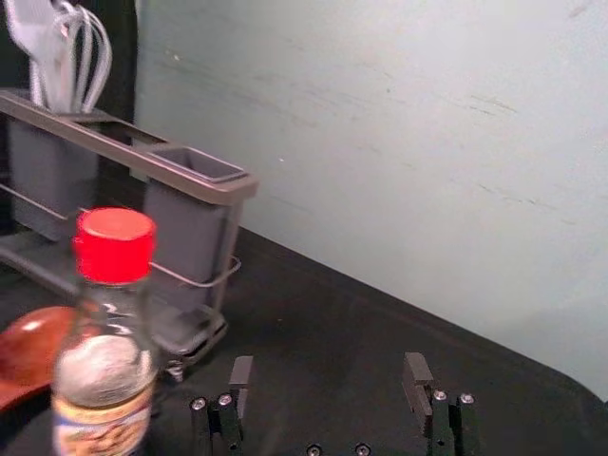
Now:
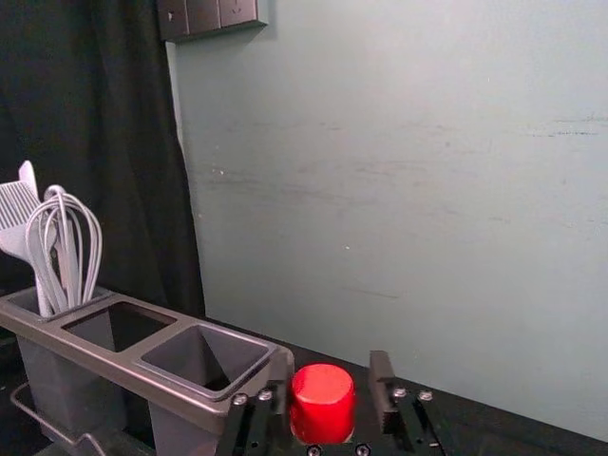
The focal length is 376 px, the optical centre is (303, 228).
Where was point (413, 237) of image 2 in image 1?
[339, 163]
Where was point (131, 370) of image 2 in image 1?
[146, 158]
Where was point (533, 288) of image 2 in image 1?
[417, 224]
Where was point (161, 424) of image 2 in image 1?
[153, 205]
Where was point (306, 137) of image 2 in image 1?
[269, 47]
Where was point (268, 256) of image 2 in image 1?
[205, 152]
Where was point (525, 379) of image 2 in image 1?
[391, 293]
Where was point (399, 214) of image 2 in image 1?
[333, 141]
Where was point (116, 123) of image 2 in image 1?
out of view
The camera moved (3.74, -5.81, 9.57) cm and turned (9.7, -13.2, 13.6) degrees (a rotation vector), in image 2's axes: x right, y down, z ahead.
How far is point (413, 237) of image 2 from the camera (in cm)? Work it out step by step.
Match in image 1: (339, 163)
Lens distortion: small
Without the rotation = (339, 163) rotated by (-9.7, 13.2, -13.6) degrees = (418, 208)
Parallax in y = 208 - 237 = -29 px
Pixels from centre = 208 - 228 = -20 px
Depth = (focal length * move down - pixels from centre * move ahead) / parallax = (376 * (-5.81) - (-20) * 9.57) / (-29) = (-2184.56 - (-191.4)) / (-29) = -1993.16 / (-29) = 68.7 cm
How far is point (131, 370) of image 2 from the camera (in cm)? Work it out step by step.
Match in image 1: (146, 158)
Lens distortion: small
Without the rotation = (146, 158) rotated by (-9.7, 13.2, -13.6) degrees = (237, 251)
Parallax in y = 251 - 370 = -119 px
Pixels from centre = 251 - 228 = 23 px
Depth = (focal length * move down - pixels from centre * move ahead) / parallax = (376 * (-5.81) - 23 * 9.57) / (-119) = (-2184.56 - 220.11) / (-119) = -2404.67 / (-119) = 20.2 cm
